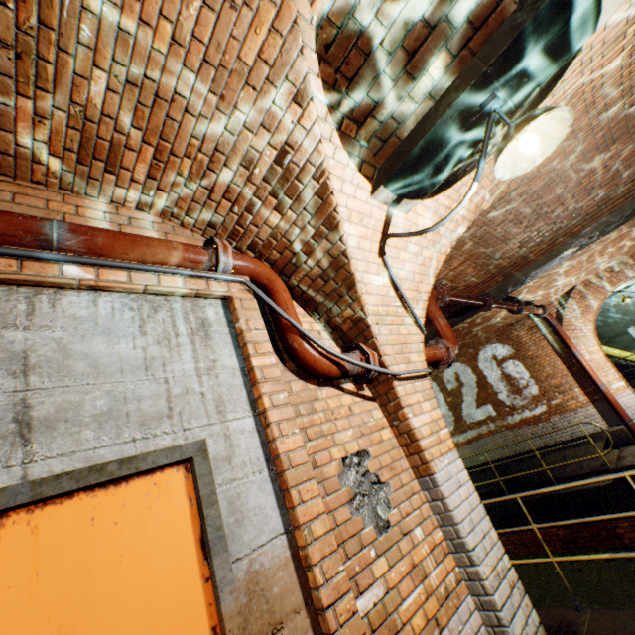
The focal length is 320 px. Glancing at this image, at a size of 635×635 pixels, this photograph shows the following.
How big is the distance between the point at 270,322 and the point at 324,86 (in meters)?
1.70

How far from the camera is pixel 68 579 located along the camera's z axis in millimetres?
1216

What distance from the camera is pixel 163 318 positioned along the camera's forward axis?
6.62 feet

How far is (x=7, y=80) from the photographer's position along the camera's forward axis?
5.32ft

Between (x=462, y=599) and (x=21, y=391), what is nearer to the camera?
(x=21, y=391)

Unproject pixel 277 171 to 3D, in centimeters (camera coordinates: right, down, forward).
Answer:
(-29, -107, 232)

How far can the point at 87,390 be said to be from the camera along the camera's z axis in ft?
5.14

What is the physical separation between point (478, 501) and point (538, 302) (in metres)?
9.18

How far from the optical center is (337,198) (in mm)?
2414

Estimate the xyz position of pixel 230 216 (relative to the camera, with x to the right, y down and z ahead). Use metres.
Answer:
(-0.71, -0.83, 2.61)

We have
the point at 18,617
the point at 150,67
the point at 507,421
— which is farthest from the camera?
the point at 507,421

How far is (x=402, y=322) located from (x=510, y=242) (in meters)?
3.60

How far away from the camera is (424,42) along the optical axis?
1.93 metres

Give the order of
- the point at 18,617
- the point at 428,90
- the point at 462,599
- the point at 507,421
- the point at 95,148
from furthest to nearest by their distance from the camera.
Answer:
the point at 507,421
the point at 462,599
the point at 428,90
the point at 95,148
the point at 18,617

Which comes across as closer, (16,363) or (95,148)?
(16,363)

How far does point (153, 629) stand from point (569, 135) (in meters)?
5.40

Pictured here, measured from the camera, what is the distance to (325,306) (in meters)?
2.97

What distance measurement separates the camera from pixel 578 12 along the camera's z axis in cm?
188

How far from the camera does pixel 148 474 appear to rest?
1.55 m

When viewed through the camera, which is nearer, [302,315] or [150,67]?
[150,67]

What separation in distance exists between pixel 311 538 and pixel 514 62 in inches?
123

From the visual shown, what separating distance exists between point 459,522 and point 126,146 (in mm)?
3590

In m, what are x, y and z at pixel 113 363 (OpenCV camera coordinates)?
(-1.09, 0.25, 1.70)
